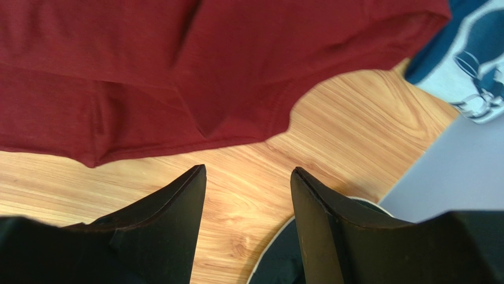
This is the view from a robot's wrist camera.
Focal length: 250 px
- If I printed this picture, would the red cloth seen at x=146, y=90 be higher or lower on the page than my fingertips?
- higher
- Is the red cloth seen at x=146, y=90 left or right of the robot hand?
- left
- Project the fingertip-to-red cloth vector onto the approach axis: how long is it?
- approximately 0.086 meters
